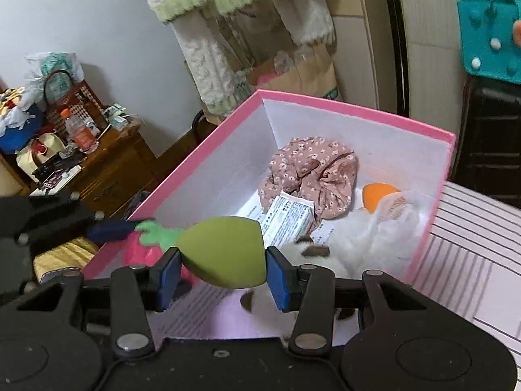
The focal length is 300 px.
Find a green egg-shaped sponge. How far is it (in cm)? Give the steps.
Pixel: (222, 250)
Edges: (217, 217), (223, 287)
Size in pixels = √((223 − 217)² + (287 − 217)²) = 70 px
Actual size ≈ 3.5 cm
Distance from the camera = focal length × actual size / size in pixels = 300 × 3.5 / 70 = 15.0 cm
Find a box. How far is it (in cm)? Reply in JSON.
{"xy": [402, 152], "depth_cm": 22.7}
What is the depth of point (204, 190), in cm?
29.8
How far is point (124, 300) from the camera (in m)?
0.08
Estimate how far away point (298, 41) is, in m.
0.99
